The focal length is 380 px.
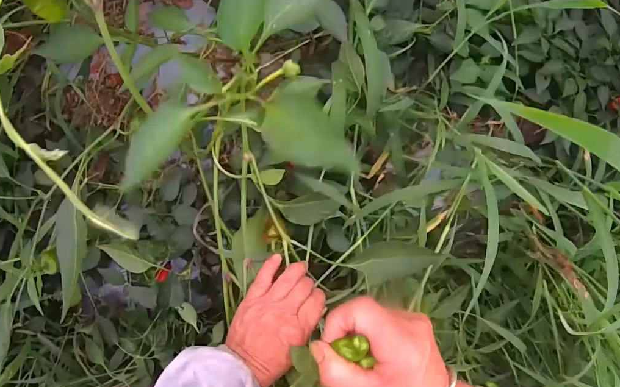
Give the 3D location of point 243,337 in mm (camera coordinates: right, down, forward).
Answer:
(-71, 142, 353)

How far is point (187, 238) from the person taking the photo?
0.466 meters

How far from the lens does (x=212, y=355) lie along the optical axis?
32.5cm

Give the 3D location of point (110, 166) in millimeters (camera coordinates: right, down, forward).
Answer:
(-314, -44, 524)

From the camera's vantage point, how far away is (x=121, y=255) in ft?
1.506

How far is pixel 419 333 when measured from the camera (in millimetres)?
227

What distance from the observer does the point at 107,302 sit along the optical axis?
616mm

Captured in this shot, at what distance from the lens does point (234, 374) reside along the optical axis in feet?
1.053

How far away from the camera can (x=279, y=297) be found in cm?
36.4

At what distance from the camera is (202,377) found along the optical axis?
0.315 metres

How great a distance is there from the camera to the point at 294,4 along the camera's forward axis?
0.174 meters
